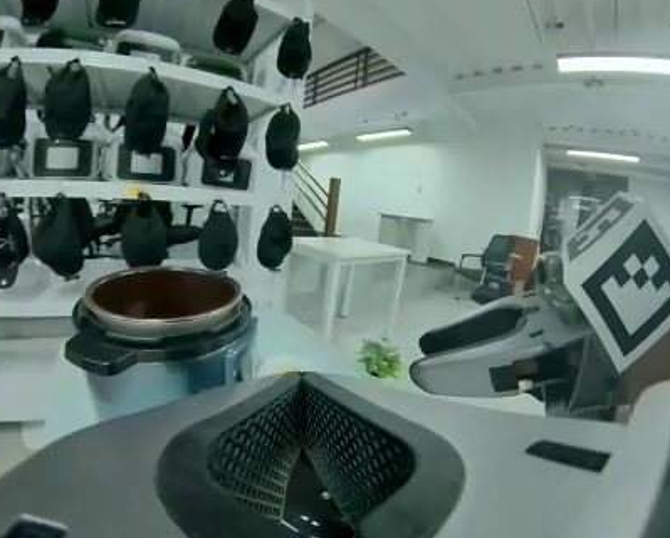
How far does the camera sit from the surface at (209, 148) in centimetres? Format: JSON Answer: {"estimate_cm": 71.8}
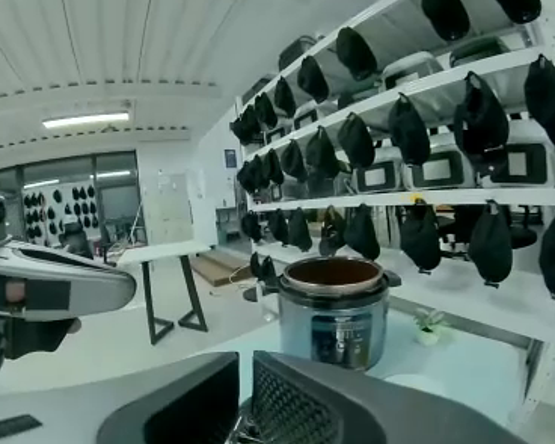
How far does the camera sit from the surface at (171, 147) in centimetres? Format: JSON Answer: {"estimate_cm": 450.5}
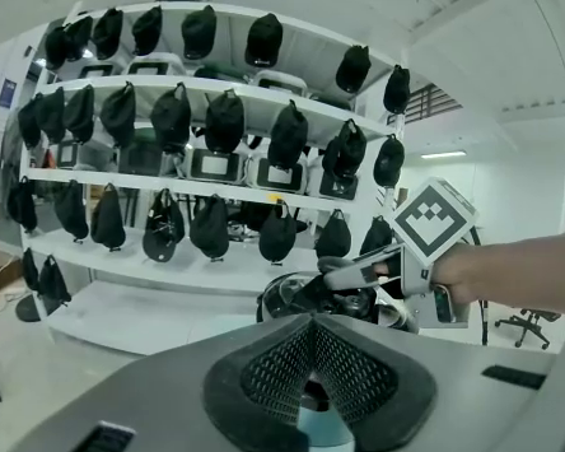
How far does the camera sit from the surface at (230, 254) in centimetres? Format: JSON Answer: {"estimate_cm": 108.1}
